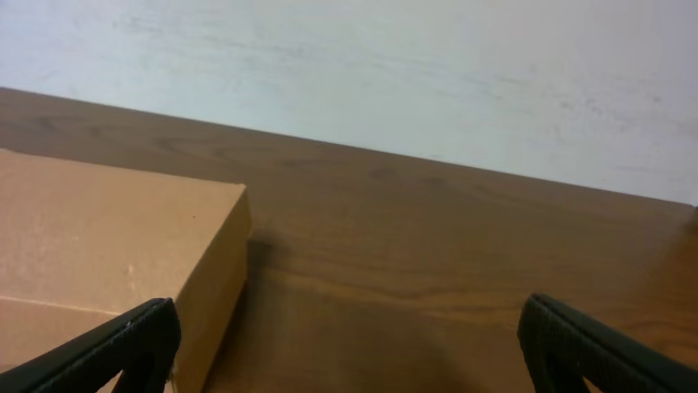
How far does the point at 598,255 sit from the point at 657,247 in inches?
4.51

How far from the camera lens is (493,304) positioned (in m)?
0.341

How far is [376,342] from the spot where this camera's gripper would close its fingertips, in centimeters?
21.1

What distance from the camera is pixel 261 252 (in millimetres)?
358

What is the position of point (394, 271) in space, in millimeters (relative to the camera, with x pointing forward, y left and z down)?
(362, -50, 78)

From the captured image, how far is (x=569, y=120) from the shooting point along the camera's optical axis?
56.4 cm

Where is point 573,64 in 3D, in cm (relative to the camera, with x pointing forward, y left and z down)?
(52.5, -34.1, -19.5)

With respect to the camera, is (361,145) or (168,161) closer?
(168,161)

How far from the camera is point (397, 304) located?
0.324 m

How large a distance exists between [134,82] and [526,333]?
69.0cm

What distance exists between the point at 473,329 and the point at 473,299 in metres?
0.038

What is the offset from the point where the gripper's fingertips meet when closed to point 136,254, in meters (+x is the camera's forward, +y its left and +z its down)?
(0.095, 0.112, -0.003)

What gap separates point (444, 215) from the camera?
18.38 inches

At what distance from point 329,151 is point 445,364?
15.23 inches

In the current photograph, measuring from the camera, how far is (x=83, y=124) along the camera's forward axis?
543mm

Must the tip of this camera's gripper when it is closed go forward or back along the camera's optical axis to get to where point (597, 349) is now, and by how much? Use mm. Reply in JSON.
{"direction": "back", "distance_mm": 27}

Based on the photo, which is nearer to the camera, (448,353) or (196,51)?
(448,353)

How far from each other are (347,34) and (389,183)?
0.230 m

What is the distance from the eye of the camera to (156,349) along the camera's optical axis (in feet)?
0.282

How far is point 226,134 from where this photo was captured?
23.03 inches

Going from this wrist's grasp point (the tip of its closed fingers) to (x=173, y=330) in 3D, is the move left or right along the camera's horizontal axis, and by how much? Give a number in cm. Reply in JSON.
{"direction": "left", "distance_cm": 4.6}

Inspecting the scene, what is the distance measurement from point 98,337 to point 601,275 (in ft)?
1.586

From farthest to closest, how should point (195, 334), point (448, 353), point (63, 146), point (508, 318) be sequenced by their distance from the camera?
1. point (63, 146)
2. point (508, 318)
3. point (448, 353)
4. point (195, 334)

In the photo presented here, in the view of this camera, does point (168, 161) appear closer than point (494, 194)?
Yes

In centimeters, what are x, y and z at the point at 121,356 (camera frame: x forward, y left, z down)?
(7.3, 4.7, 3.4)

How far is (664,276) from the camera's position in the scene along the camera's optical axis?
0.419 meters

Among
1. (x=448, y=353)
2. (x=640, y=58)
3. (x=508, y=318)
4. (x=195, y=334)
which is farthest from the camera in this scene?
(x=640, y=58)
